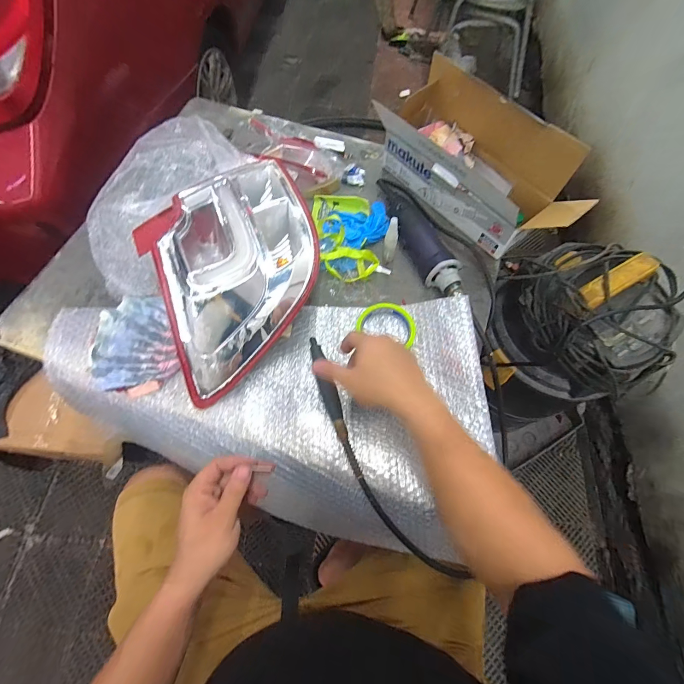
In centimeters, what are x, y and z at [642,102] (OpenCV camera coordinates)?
(103.2, -82.4, 118.2)

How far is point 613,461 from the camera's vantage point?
3.945 ft

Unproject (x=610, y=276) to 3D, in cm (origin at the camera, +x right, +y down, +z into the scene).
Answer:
(44.5, -10.9, 57.2)

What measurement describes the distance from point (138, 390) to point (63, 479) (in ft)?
2.70

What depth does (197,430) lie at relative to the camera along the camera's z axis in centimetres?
51.4

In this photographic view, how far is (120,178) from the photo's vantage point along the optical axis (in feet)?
2.19

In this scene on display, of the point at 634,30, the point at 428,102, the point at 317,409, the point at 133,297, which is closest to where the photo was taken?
the point at 317,409

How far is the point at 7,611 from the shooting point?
92.3 cm

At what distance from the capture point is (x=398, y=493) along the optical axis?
475mm

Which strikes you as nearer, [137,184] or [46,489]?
[137,184]

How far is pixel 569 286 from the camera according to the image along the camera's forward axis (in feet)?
1.86

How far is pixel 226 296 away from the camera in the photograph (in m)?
0.46

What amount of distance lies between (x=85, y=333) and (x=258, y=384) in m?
0.30

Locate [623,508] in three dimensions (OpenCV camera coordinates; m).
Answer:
(0.936, 0.553, 1.145)

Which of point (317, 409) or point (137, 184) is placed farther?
point (137, 184)

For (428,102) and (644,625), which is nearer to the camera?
(428,102)

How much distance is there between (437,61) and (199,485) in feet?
2.50

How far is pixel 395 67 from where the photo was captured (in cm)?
193.5

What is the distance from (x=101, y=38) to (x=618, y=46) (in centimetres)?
194.8

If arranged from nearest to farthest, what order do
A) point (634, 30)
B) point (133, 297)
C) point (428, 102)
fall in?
point (133, 297)
point (428, 102)
point (634, 30)

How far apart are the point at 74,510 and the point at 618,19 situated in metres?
2.60

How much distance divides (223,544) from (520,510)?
31.4cm

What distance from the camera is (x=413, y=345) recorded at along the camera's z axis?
56.3 centimetres
